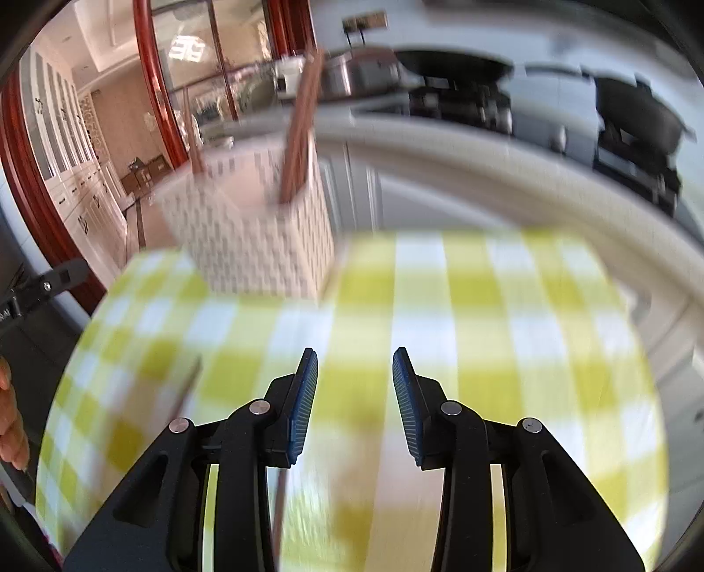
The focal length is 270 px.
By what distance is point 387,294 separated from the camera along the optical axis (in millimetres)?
271

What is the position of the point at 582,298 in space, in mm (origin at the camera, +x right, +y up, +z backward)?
(259, -8, -227)

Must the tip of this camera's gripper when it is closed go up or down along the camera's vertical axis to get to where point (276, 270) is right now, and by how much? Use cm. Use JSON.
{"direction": "up", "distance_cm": 5.5}

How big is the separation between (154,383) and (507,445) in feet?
1.027

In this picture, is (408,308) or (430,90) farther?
(430,90)

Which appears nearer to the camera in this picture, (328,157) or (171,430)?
(171,430)

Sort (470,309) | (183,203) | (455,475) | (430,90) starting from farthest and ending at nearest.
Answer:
(430,90)
(470,309)
(183,203)
(455,475)

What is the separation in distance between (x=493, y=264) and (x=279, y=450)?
292 millimetres

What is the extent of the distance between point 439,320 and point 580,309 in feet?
0.555

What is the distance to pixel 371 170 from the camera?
1.825 ft

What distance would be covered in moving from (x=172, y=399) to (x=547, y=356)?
0.359 meters

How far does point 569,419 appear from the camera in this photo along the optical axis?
0.151 m

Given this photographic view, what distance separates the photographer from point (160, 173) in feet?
12.830

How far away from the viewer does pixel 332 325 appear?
0.831 feet

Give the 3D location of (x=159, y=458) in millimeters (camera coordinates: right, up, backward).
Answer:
(-52, -45, -48)

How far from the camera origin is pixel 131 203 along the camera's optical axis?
3.197m

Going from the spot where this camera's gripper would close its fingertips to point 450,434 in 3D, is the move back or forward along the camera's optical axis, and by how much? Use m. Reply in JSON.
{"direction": "back", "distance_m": 0.060}

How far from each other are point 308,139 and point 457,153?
25.4 cm

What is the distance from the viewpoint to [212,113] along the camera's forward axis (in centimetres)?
267.2

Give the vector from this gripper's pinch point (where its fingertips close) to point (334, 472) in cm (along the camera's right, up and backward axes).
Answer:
(-1.5, -9.3, -3.3)

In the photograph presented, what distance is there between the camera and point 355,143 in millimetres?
531

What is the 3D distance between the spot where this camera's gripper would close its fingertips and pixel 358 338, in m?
0.110

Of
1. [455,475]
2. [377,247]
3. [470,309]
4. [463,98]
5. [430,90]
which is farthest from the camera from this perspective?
[430,90]

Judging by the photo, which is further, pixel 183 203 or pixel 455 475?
pixel 183 203

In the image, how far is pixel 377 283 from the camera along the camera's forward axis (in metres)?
0.282

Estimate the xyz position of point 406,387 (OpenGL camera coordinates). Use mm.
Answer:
(19, -36, -94)

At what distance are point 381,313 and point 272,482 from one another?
0.582ft
